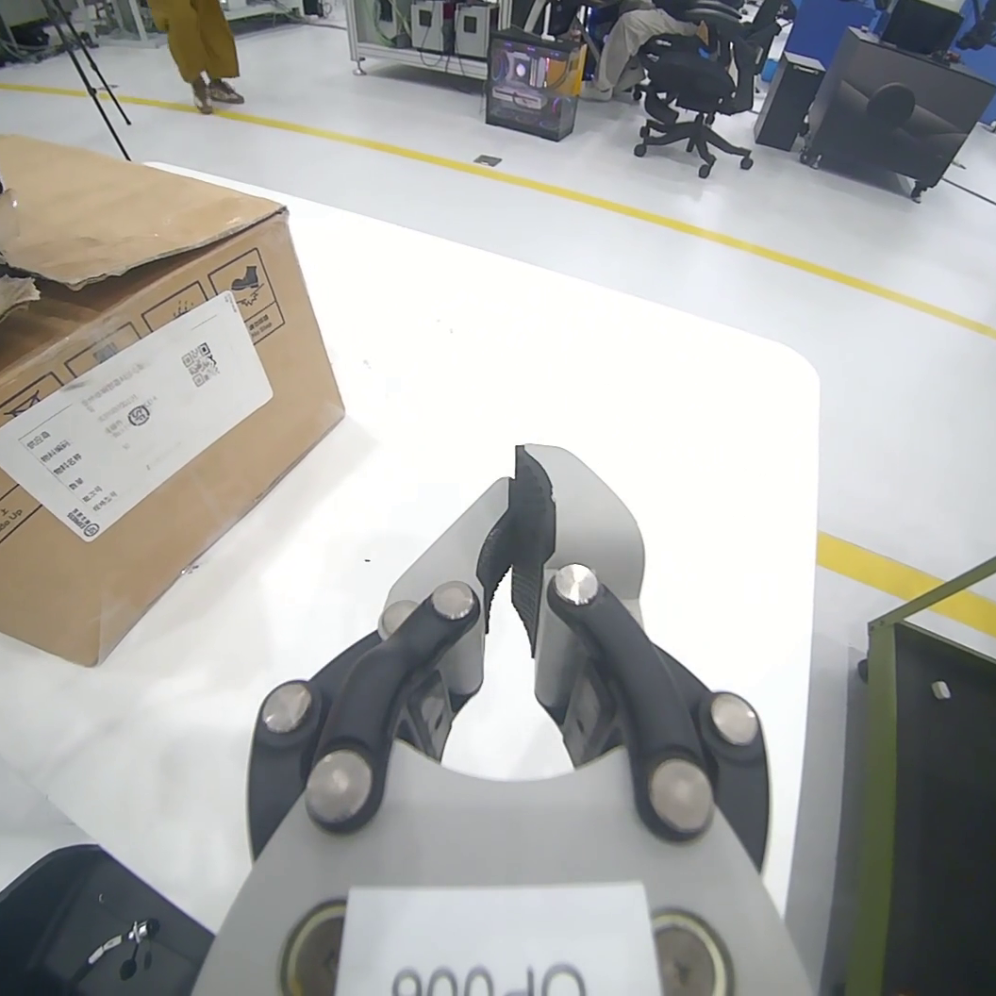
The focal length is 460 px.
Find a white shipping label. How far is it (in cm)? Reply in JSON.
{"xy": [125, 424], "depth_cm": 21.6}
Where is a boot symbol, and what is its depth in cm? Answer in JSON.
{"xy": [246, 281], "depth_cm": 24.4}
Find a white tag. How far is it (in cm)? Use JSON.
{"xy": [496, 935], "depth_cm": 4.4}
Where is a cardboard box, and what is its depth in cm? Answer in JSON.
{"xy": [298, 377], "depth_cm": 30.8}
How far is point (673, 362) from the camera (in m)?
0.45
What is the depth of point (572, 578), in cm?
8.7
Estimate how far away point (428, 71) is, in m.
3.06
